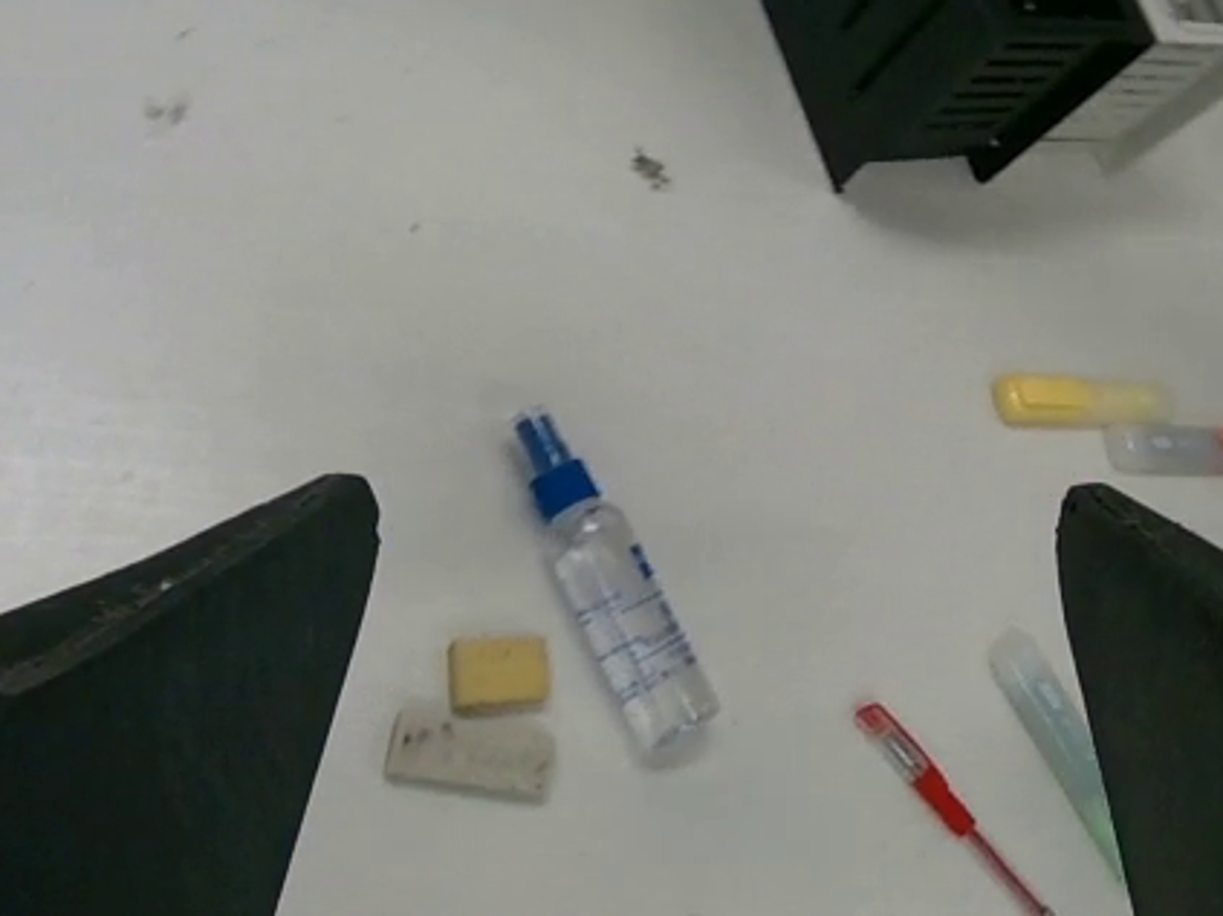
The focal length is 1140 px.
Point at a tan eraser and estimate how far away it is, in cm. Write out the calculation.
Position in the image: (495, 671)
Edge pixels: (449, 676), (550, 676)
Size in pixels = 550 − 449 = 101 px
Real size ≈ 3.4 cm
Depth = focal length × real size ÷ size in pixels = 1140 × 3.4 ÷ 101 = 38.4 cm
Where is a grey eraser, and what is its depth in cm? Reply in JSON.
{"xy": [475, 752], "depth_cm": 37.5}
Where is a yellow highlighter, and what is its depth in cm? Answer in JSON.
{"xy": [1076, 403], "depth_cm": 56.1}
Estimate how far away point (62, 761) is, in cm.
8.4
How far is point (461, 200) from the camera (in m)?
0.463
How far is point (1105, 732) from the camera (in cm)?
12.8
